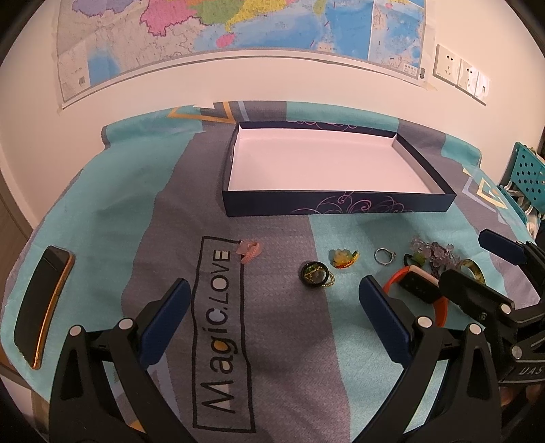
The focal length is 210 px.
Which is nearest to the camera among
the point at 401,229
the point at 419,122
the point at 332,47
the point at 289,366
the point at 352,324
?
the point at 289,366

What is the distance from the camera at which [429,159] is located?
323mm

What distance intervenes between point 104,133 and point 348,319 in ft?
1.896

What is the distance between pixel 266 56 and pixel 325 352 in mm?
438

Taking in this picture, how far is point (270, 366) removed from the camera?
0.368 feet

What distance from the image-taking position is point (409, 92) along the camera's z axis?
33.1cm

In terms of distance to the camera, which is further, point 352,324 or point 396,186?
point 396,186

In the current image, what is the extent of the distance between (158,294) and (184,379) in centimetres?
7.0

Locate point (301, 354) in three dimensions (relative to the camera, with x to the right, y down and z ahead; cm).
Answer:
(1.9, 9.0, 11.9)

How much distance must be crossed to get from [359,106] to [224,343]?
461 mm

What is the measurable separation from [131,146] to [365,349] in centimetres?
48.0

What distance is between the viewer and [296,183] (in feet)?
0.800

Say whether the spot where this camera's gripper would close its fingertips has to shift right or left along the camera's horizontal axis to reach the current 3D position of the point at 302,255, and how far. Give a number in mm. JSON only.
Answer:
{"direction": "right", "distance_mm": 25}

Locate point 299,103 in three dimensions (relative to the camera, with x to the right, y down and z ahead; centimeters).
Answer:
(5.0, -22.8, 36.4)

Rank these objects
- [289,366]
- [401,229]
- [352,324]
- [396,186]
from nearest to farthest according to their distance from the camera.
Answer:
[289,366] → [352,324] → [401,229] → [396,186]

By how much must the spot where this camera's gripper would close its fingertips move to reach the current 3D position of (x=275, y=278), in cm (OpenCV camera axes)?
(0.1, 1.1, 3.0)

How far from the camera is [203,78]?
0.326 metres

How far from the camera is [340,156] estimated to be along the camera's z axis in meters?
0.295

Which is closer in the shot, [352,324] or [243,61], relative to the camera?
[352,324]

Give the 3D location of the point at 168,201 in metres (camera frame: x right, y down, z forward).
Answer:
(-0.120, -0.020, 0.215)

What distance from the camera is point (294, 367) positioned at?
0.112m

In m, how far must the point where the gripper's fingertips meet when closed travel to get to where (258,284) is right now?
0.033

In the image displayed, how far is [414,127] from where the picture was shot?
37.4 centimetres

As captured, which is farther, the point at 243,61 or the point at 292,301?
the point at 243,61

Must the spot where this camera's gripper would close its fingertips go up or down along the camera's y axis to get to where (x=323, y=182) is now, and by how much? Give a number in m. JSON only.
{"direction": "up", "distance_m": 0.081}

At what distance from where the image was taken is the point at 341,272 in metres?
0.166

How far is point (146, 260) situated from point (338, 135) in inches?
13.16
